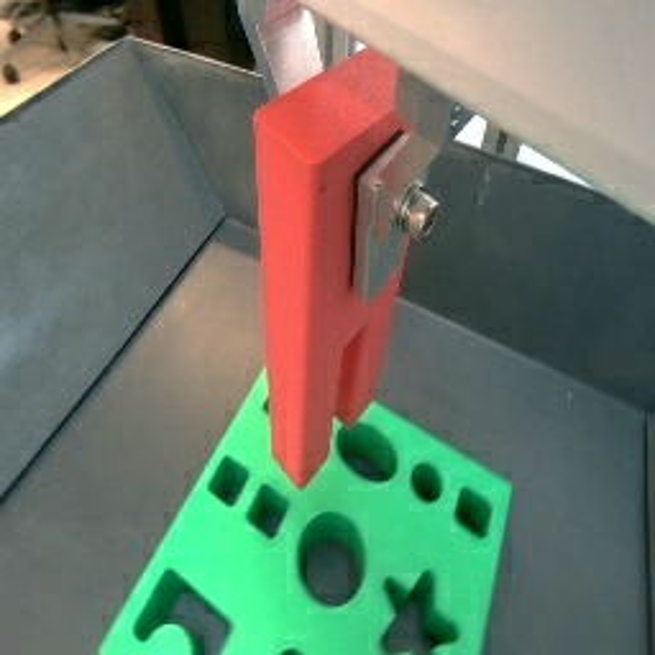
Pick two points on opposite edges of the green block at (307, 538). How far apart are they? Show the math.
Actual size ~ 24.4 cm
Opposite edges: (178, 514), (495, 574)
Apparent size = sqrt((495 - 178)**2 + (574 - 514)**2) = 323 px
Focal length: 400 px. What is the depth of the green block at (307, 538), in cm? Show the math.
Depth = focal length * actual size / apparent size = 400 * 24.4 / 323 = 30.2 cm
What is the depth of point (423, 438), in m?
0.347
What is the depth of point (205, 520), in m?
0.312
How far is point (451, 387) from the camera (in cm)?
43.1
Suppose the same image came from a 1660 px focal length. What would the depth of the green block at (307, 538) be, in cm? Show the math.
Depth = focal length * actual size / apparent size = 1660 * 24.4 / 323 = 125.4 cm
